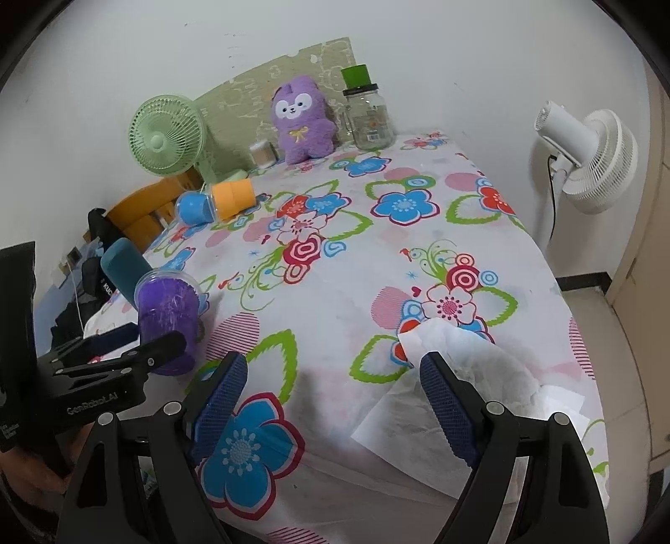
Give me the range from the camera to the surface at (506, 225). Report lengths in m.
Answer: Approx. 0.211m.
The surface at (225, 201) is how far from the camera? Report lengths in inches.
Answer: Approx. 15.2in.
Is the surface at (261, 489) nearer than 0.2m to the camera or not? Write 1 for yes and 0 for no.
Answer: 1
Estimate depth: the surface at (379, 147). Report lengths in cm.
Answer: Approx. 46.4cm.
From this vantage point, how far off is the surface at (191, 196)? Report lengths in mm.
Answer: Approx. 433mm.
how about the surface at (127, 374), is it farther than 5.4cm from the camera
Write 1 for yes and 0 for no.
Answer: 1
